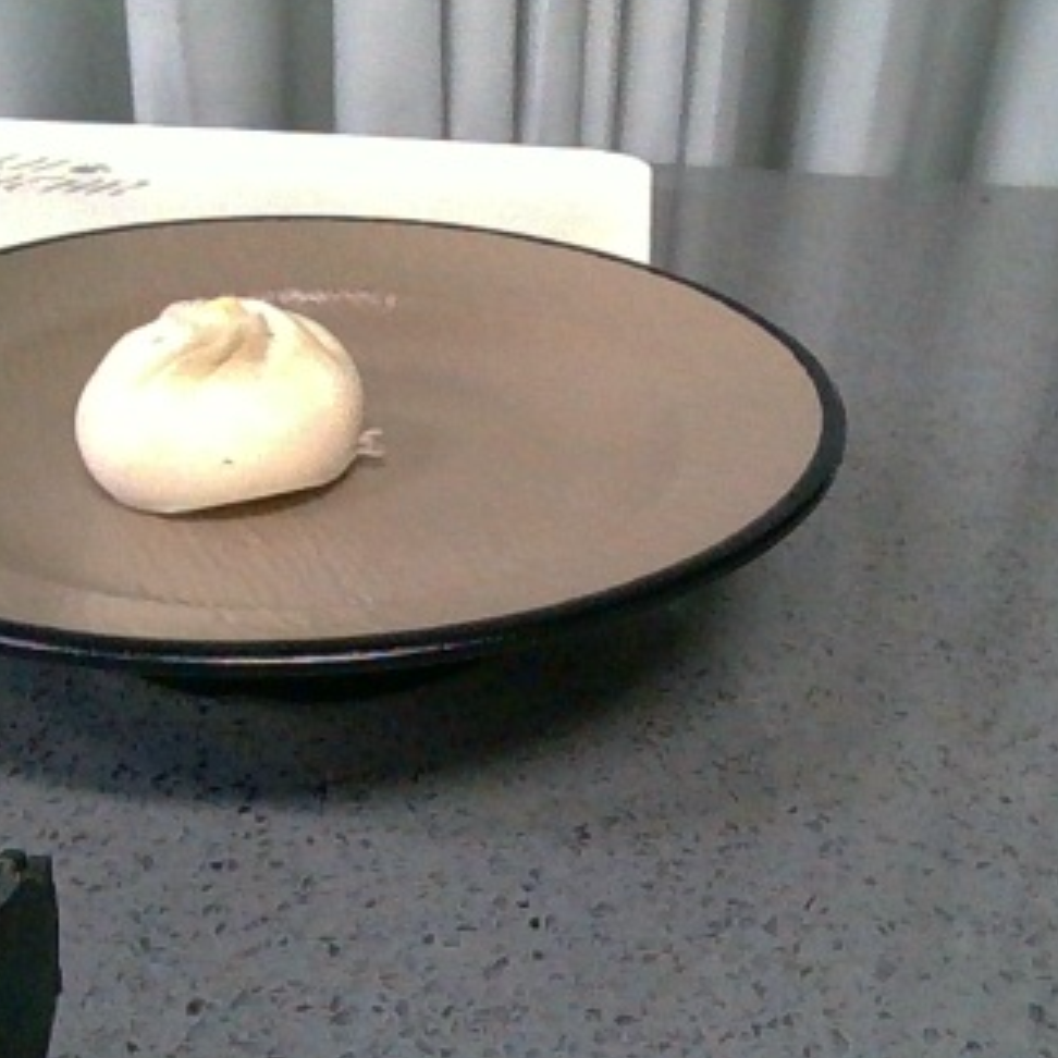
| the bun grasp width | 6 centimeters. |
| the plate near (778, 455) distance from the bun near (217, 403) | 11 centimeters. |
